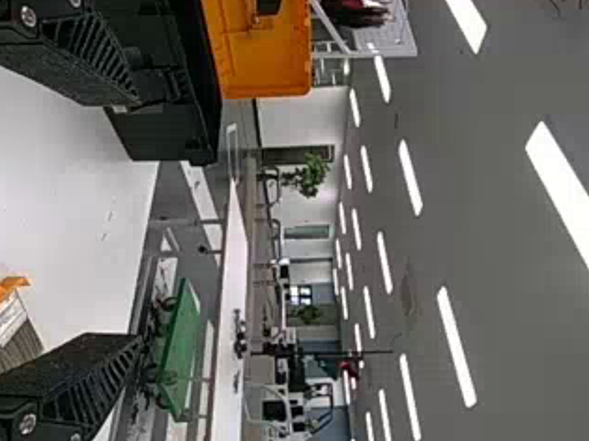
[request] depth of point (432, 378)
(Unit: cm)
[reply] About 531.7 centimetres from the camera.
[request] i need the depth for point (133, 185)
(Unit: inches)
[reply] Around 27.8 inches.
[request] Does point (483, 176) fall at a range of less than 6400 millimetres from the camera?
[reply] yes
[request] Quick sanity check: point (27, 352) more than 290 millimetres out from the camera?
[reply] yes
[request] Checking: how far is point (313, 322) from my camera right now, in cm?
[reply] Depth: 1004.4 centimetres.
